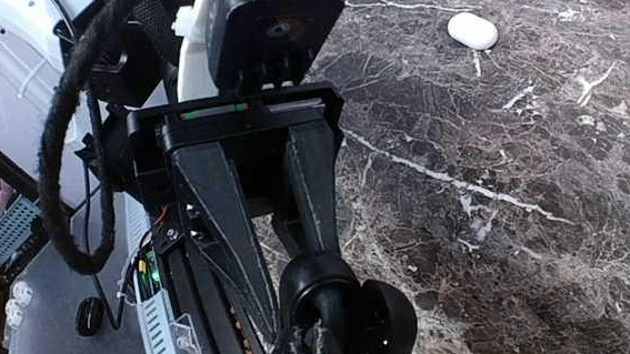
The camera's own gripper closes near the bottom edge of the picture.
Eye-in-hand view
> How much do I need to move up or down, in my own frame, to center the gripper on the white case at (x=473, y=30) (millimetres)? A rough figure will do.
up by 44 mm
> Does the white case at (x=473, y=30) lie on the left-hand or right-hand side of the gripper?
right
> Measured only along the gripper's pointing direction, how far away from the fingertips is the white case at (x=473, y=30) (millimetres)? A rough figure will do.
~329 mm
